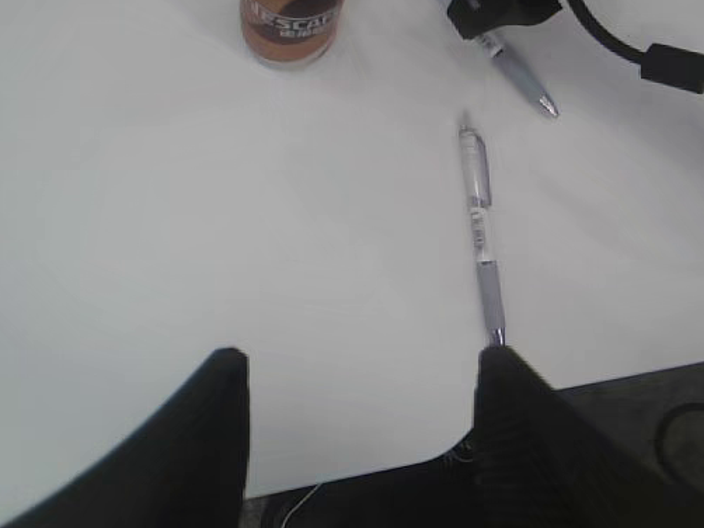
Camera distance of the spot at pixel (x=79, y=268), in cm? Answer in a sentence.
Measured from the camera, the spot at pixel (x=79, y=268) is 37.9 cm away.
is the spot at pixel (x=206, y=487) behind the spot at pixel (x=298, y=55) depth-wise
Yes or no?
no
Can you tell how far the spot at pixel (x=282, y=195) is from the camera, in cm? Answer in a sentence.
The distance between the camera and the spot at pixel (x=282, y=195) comes out to 40.3 cm.
i need the depth for the spot at pixel (x=365, y=125)
Report lengths in cm. Answer in a sentence.
The camera depth at the spot at pixel (x=365, y=125) is 41.8 cm.
Could you estimate how far the spot at pixel (x=635, y=377) is from the camera, in cm? Answer in a sentence.
In this image, the depth of the spot at pixel (x=635, y=377) is roughly 43.0 cm.
Are the camera and the spot at pixel (x=6, y=142) less than 19 cm apart? Yes or no?
no
